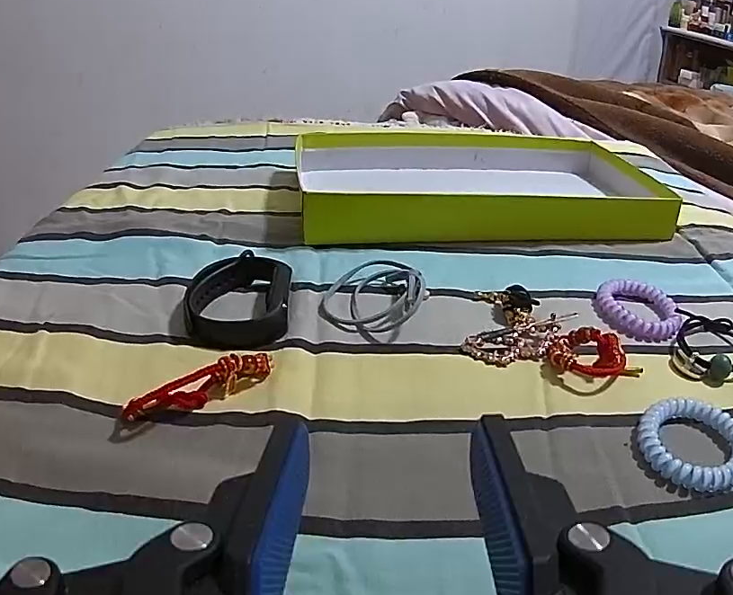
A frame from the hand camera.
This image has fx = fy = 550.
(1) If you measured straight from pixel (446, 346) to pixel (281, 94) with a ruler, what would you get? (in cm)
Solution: 133.6
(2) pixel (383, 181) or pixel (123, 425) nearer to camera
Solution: pixel (123, 425)
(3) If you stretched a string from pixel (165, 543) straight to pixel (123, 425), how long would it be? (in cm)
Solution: 14.6
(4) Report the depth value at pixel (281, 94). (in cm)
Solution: 143.6
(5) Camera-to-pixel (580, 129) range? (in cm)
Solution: 74.9
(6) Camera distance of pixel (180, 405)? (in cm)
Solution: 21.3
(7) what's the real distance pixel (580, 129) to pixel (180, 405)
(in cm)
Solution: 72.5
